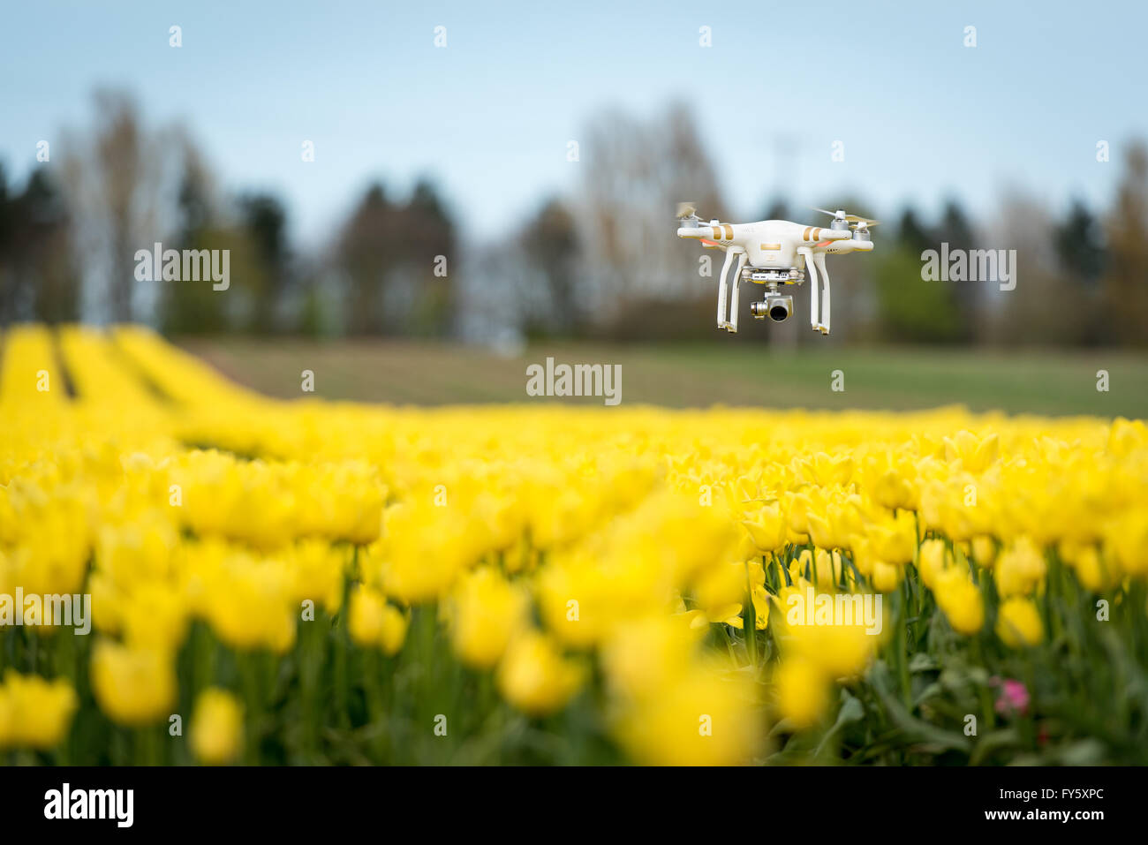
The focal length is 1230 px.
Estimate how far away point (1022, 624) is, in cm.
135.1
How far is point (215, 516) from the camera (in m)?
1.402
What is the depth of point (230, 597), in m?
1.204
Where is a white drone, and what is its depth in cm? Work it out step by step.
Pixel: (776, 257)
Edge pixels: (677, 234), (871, 251)
Size in the image = sqrt((871 - 677)^2 + (251 - 234)^2) = 195 px
Physical size: about 29.0 cm
Depth = focal length * physical size / size in the image = 1230 * 29.0 / 195 = 182.9 cm
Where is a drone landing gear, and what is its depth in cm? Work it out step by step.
Pixel: (814, 272)
Edge pixels: (813, 252), (822, 333)
Size in the image = sqrt((822 - 813)^2 + (333 - 252)^2) = 81 px
Physical size: about 12.5 cm
Depth = focal length * physical size / size in the image = 1230 * 12.5 / 81 = 189.8 cm
